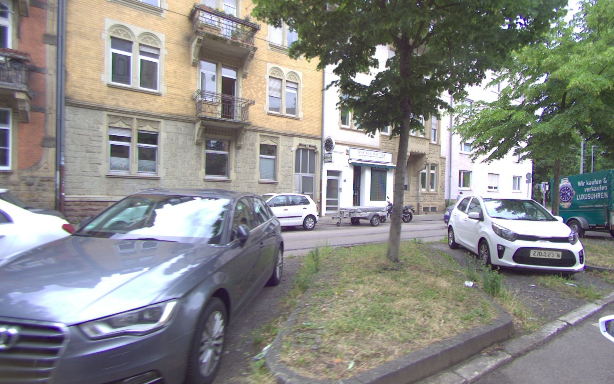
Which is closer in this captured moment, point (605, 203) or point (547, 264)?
point (547, 264)

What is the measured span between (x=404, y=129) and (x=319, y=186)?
12797 millimetres

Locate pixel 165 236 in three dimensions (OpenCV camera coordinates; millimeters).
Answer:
(-1838, 516, 4020)

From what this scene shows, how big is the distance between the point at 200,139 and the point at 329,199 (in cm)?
890

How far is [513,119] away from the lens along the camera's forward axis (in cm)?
913

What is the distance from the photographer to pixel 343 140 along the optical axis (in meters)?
19.1

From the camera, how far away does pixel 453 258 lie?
7.01 metres

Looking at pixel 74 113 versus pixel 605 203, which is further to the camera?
pixel 74 113

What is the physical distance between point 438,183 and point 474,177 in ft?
17.3

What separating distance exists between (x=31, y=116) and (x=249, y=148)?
323 inches

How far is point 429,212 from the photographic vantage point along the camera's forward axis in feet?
74.8

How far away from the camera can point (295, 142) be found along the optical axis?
17215 millimetres

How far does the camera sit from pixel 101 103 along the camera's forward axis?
12219mm

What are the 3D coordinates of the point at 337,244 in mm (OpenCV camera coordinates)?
(780, 1324, 8703)

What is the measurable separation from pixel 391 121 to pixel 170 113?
11.2 metres

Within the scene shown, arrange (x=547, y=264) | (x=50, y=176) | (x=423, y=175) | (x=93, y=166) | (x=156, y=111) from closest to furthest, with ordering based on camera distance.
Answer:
(x=547, y=264)
(x=50, y=176)
(x=93, y=166)
(x=156, y=111)
(x=423, y=175)

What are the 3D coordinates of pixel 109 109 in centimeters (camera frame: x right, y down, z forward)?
(-788, -320, 1242)

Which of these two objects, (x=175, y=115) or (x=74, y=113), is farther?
(x=175, y=115)

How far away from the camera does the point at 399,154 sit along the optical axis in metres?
5.35

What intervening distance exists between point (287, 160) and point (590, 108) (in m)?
12.2

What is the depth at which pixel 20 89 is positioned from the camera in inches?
401

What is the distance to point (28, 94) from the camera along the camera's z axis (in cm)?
1091

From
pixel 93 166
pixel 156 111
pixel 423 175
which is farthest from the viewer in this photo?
pixel 423 175
